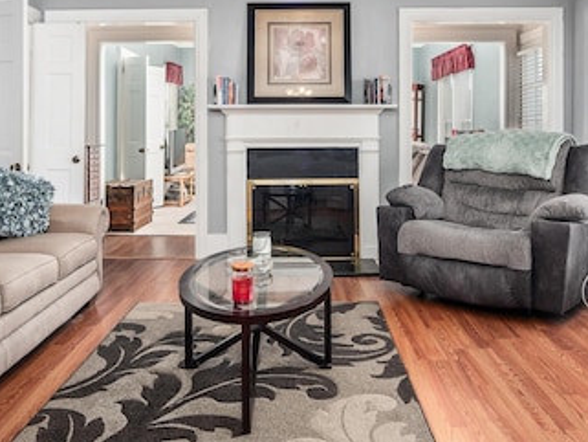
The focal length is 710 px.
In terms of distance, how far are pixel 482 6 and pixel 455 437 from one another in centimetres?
463

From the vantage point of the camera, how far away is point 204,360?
321 cm

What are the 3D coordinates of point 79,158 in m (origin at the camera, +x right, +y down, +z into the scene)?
(-1.80, -0.52, 6.09)

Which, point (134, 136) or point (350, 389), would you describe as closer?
point (350, 389)

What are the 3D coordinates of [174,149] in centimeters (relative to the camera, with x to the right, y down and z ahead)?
(-211, -126, 1279)

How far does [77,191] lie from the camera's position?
608 cm

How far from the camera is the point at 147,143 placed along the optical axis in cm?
1072

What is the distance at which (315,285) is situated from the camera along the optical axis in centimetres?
311

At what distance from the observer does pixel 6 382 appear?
10.4 ft

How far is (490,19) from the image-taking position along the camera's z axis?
6191mm

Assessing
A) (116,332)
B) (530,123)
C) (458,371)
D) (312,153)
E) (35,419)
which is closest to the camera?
(35,419)

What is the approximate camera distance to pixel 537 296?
408 centimetres

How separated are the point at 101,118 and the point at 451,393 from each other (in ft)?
21.9

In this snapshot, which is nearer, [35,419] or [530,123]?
[35,419]

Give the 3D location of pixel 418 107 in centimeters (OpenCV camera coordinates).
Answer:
(207, -188, 1184)

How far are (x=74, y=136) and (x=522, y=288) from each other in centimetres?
394

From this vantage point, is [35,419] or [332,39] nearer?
[35,419]

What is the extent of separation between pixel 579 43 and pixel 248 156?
9.74 ft

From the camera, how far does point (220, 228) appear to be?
20.7 feet

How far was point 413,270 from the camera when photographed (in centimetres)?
467

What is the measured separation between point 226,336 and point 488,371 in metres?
1.37

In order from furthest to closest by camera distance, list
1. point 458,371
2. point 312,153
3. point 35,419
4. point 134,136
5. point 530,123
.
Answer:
point 134,136 → point 530,123 → point 312,153 → point 458,371 → point 35,419

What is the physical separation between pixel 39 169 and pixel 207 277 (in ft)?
11.2
